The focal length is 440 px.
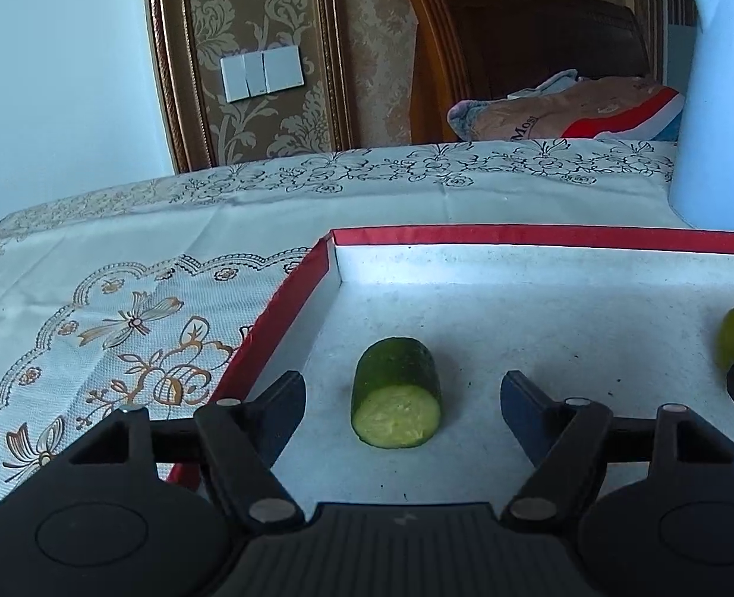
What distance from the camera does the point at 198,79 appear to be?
0.72m

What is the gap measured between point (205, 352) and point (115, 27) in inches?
28.82

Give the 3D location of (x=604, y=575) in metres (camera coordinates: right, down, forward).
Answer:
(0.030, 0.037, 0.044)

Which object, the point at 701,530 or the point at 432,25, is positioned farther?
the point at 432,25

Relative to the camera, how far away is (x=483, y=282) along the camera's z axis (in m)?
0.24

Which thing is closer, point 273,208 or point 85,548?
point 85,548

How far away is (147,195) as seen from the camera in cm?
48.9

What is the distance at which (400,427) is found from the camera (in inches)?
6.21

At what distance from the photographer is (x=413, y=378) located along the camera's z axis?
0.510ft

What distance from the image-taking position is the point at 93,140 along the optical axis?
68.7 centimetres

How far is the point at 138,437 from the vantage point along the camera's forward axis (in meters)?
0.08

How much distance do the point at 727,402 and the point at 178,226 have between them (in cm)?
42.3

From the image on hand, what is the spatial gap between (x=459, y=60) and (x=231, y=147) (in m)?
0.61

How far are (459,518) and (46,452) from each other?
21.3cm

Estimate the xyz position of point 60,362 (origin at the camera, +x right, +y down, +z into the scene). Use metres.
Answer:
(-0.196, 0.043, 0.233)

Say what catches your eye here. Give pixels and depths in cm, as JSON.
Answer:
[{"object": "wooden headboard", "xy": [516, 36], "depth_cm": 113.4}, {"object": "patterned tablecloth", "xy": [112, 304], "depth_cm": 28.6}, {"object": "shallow red-rimmed tray", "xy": [527, 235], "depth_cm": 23.1}]

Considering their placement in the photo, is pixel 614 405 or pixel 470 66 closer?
pixel 614 405

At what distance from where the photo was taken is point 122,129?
700mm
